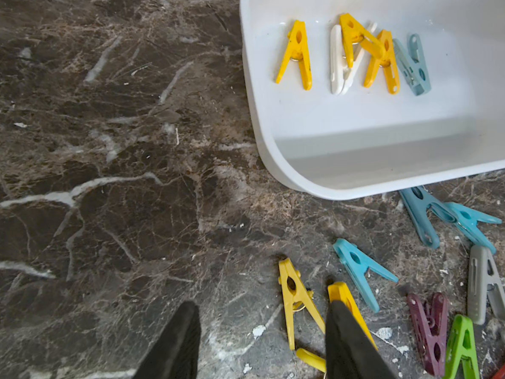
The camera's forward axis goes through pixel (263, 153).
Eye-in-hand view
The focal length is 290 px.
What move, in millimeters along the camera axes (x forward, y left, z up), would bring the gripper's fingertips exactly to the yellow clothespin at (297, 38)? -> [150, -31, 145]
